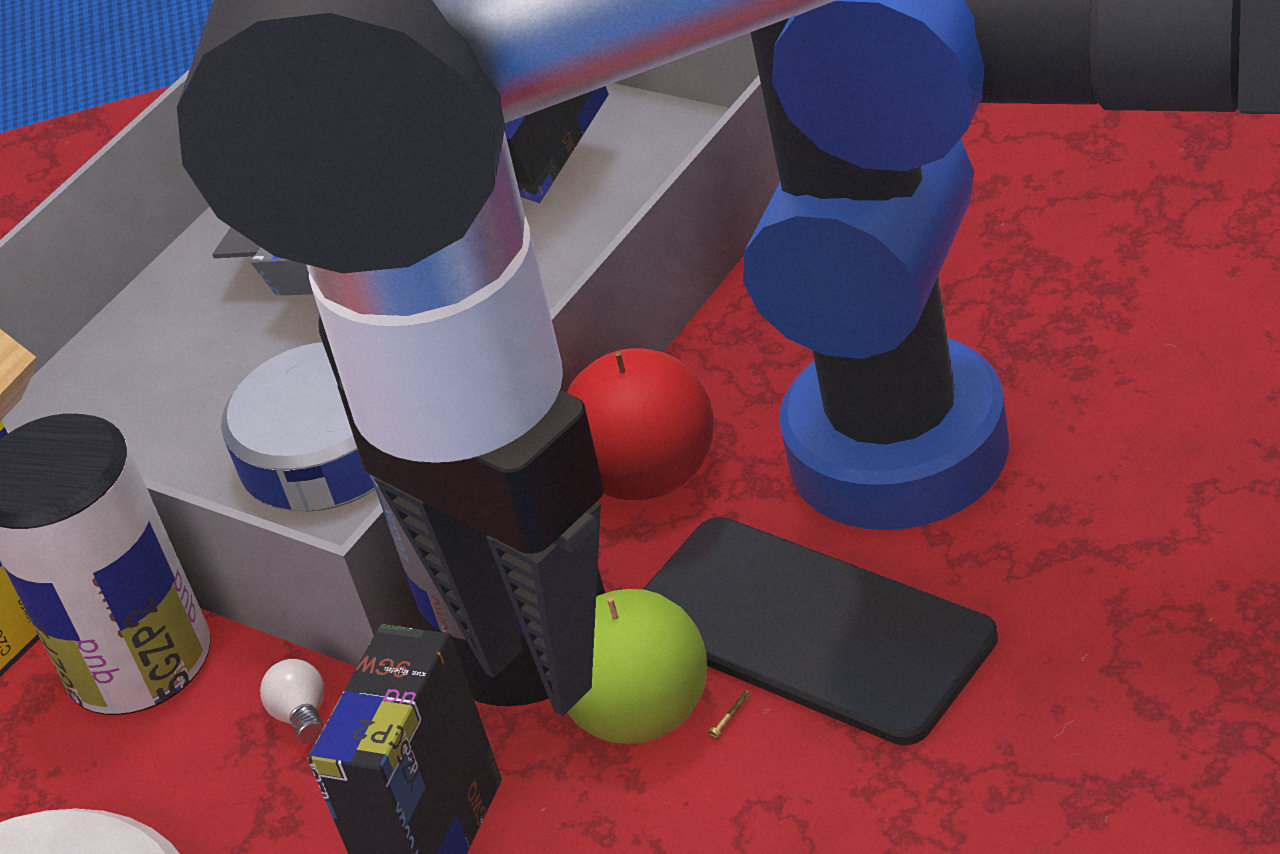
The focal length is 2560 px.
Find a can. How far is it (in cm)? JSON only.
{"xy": [96, 565], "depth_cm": 103.4}
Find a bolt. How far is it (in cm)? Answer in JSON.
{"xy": [727, 717], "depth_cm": 102.3}
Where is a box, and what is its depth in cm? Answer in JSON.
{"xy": [406, 750], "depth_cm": 94.3}
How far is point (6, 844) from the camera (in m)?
1.028
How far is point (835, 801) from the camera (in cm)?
98.7
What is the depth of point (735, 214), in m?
1.228
